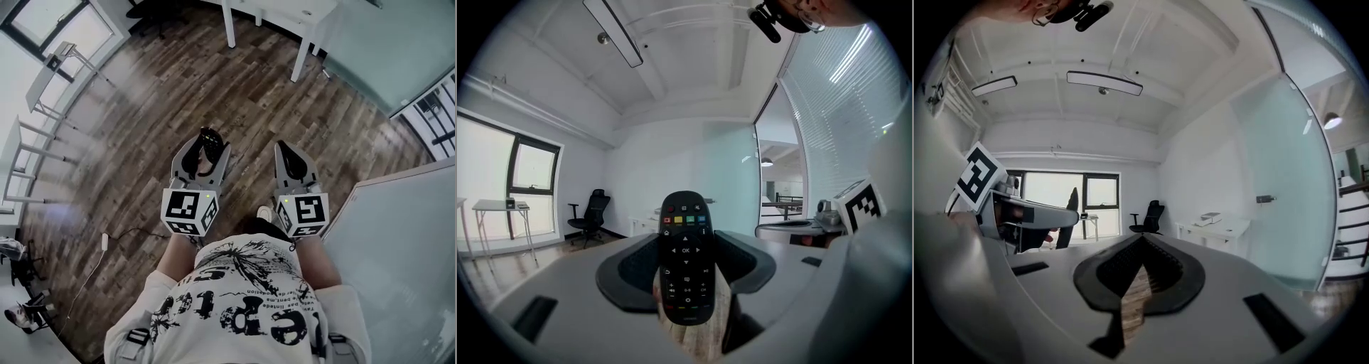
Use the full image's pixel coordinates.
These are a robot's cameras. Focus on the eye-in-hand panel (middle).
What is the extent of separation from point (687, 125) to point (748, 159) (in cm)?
122.4

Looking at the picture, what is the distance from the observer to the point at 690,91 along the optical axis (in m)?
2.018

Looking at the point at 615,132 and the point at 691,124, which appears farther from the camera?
the point at 615,132

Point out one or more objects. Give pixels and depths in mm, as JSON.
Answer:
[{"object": "remote", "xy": [685, 259], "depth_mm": 91}]

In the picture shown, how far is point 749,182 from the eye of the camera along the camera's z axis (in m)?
1.487

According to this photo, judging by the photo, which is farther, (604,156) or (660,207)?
(604,156)

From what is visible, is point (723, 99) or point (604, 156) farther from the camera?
point (604, 156)

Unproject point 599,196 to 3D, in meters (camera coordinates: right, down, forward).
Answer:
(-1.819, 0.303, 1.915)

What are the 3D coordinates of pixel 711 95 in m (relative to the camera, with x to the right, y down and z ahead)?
(0.568, -1.852, 1.912)

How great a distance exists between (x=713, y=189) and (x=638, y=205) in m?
1.421

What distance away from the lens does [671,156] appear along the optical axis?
73.12 inches

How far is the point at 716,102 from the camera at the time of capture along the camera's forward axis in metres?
1.865

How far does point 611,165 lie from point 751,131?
2.920 meters

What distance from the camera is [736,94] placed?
1.808 metres

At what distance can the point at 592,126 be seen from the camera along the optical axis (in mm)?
1708

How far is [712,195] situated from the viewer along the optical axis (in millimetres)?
1609

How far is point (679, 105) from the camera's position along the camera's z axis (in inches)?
80.38

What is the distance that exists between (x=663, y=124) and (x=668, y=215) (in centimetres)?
223.3
